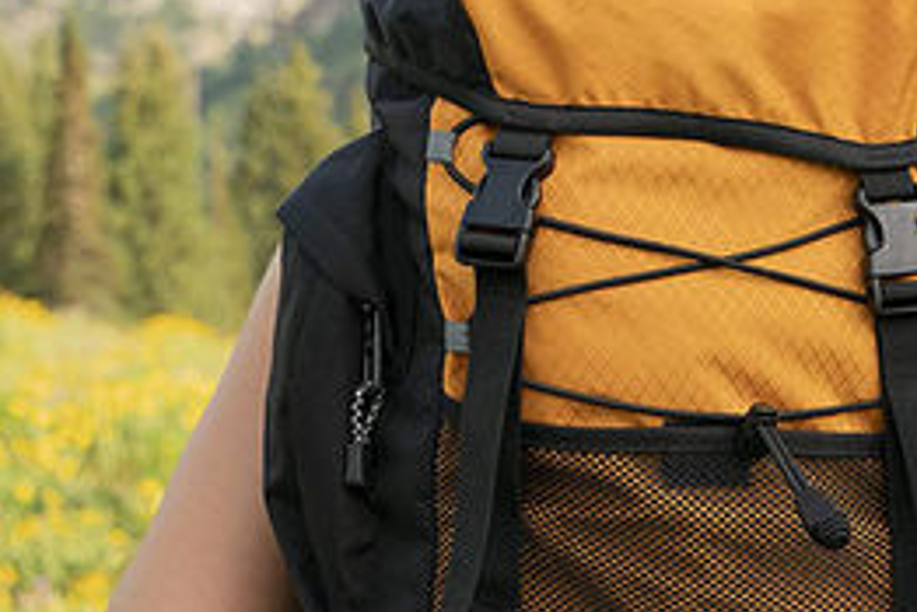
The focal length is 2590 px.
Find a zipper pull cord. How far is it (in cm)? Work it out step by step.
Pixel: (365, 403)
Opposite edges: (355, 487), (376, 309)
Span in pixels = sqrt((376 - 355)^2 + (487 - 309)^2) = 179 px
True span: about 8.3 cm
Depth = focal length * true span / span in pixels = 2590 * 8.3 / 179 = 120.1 cm
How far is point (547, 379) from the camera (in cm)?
115.4
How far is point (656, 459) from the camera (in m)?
1.147
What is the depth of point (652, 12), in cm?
113.7
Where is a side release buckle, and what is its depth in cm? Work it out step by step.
Pixel: (897, 246)
Opposite edges: (887, 176), (911, 309)
Span in pixels = sqrt((911 - 887)^2 + (309 - 176)^2) = 135 px
True span: about 6.0 cm
Depth = focal length * true span / span in pixels = 2590 * 6.0 / 135 = 115.1 cm
